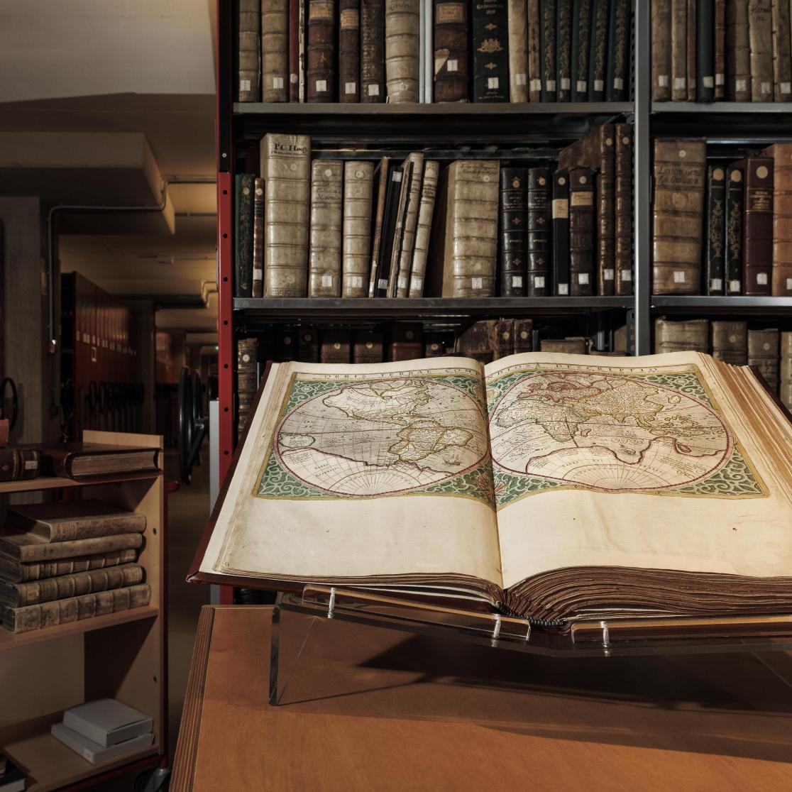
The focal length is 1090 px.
How far does the row of books on shelf located at x=438, y=225 sit from the stacked book located at x=104, y=730 (metres)?
=> 1.30 m
In person, which is bigger, the row of books on shelf located at x=438, y=225 or the leather-bound book located at x=623, y=211?
=> The row of books on shelf
